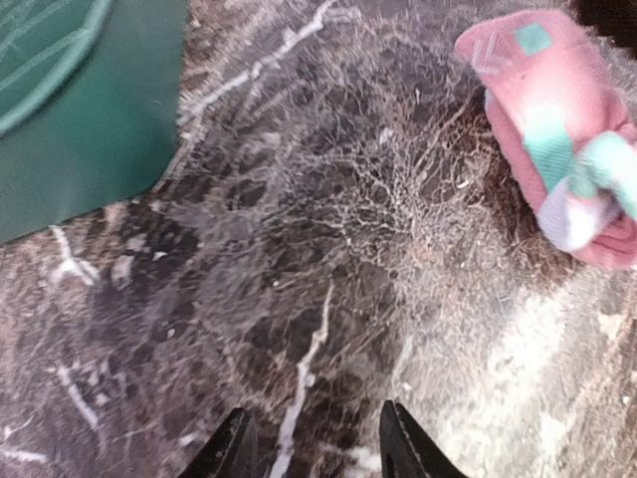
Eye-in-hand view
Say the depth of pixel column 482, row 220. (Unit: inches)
5.0 inches.
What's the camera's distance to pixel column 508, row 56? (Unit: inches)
4.5 inches.
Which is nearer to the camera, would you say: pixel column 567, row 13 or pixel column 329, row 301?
Pixel column 329, row 301.
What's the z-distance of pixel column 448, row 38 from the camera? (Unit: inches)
6.2 inches.
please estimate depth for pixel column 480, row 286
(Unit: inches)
4.7 inches.
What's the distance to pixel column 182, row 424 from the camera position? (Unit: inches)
4.8 inches.
